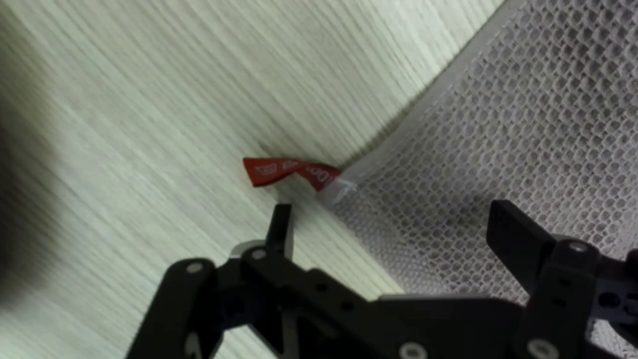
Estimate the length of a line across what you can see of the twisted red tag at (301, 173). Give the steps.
Physical size ≈ 4.1 cm
Edge pixels: (245, 170), (338, 176)
Apparent size = √((338 − 245)² + (176 − 170)²) = 93 px
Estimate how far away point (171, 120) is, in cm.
14.8
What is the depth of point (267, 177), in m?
0.143
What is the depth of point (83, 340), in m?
0.177
